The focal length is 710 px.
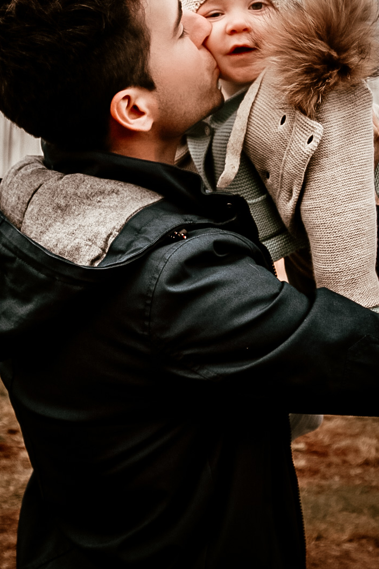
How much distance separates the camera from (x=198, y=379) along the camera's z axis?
1042 mm

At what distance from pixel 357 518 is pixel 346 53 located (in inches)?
134

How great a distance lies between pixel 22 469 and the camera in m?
4.79

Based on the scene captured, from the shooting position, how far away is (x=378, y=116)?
1525 millimetres

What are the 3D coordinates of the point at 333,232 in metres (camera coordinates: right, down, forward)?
(0.27, -0.10, 1.31)

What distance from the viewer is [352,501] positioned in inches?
172

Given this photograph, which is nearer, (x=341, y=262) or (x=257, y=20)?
(x=341, y=262)

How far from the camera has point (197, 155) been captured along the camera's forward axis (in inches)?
61.5

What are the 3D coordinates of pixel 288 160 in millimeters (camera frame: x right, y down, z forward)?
(190, -240, 1337)

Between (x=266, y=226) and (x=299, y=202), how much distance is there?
4.6 inches

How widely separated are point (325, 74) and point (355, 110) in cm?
10

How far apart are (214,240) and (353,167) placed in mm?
420

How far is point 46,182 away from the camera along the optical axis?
1125mm

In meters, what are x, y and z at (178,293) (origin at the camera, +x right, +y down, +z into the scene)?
(-0.02, 0.01, 1.00)

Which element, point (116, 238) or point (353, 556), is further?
point (353, 556)

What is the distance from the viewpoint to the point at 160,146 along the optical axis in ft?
4.17

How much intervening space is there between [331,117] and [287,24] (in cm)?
21

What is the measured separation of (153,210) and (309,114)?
0.44 meters

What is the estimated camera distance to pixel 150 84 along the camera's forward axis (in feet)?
3.87

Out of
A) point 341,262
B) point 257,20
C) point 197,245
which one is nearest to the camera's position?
point 197,245

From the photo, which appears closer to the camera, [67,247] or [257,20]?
[67,247]

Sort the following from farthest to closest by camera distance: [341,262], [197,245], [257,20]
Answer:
[257,20]
[341,262]
[197,245]

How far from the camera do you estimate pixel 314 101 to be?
1.31 meters
